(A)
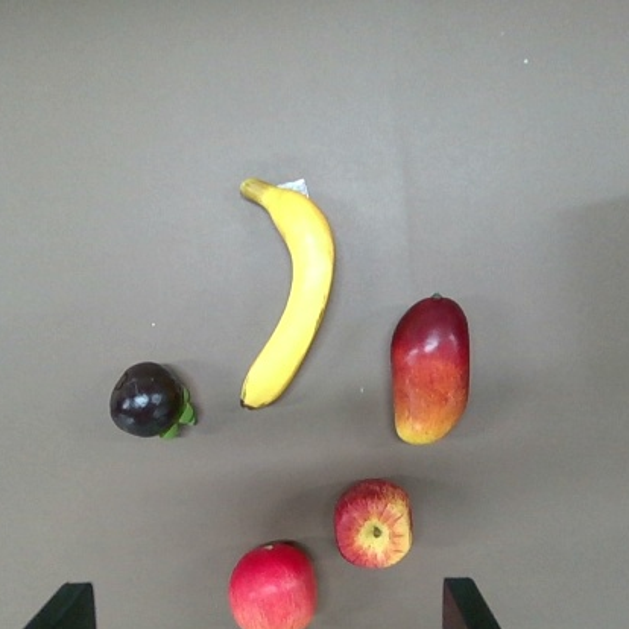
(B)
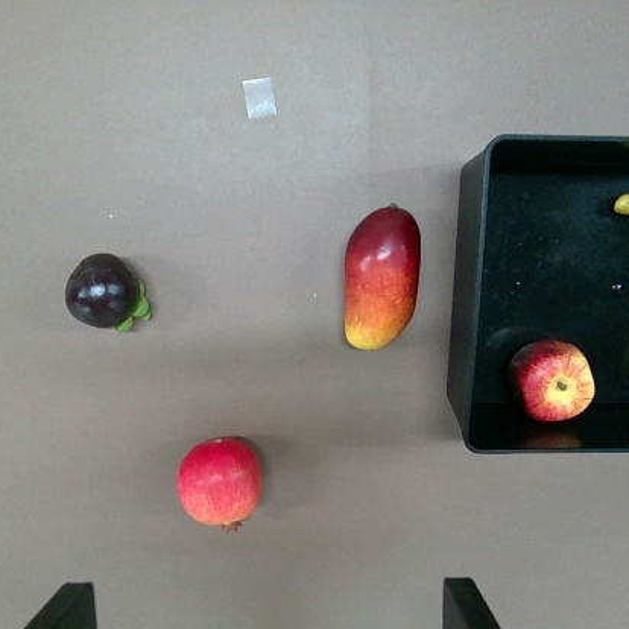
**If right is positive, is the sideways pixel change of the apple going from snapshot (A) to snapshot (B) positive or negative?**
positive

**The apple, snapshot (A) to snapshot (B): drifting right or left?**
right

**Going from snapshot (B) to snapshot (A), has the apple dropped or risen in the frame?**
dropped

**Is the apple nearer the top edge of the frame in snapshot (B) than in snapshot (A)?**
yes

